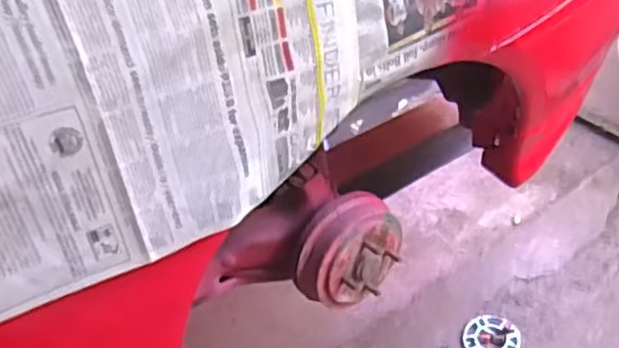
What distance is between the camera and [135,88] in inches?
23.97

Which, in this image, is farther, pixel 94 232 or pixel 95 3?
pixel 94 232

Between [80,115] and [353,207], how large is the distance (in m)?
0.584

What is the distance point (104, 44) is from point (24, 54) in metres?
0.059

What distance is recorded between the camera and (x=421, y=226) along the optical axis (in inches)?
89.13

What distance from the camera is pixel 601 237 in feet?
6.716

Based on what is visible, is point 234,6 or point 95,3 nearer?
point 95,3

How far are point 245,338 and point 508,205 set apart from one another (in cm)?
105.1

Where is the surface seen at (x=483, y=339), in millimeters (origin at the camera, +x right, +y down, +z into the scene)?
(485, 461, 1705)

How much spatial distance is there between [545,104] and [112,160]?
878 mm

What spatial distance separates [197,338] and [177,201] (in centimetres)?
143.6

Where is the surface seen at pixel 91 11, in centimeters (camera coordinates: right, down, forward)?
(-16.6, -12.7, 57.4)

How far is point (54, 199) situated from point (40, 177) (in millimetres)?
26

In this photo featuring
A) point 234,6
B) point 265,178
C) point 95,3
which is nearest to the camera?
point 95,3

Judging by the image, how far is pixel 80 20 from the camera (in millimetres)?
571

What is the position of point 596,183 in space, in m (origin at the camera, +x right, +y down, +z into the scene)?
(1.105, 0.032, 2.328)

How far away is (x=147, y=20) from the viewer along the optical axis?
601mm

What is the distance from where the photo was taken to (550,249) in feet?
6.512

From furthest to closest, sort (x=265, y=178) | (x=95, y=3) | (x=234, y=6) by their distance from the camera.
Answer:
1. (x=265, y=178)
2. (x=234, y=6)
3. (x=95, y=3)

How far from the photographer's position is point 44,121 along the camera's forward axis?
0.578m

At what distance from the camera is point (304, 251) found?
3.628ft

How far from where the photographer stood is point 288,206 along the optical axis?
114.2cm

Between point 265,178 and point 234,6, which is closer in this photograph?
point 234,6
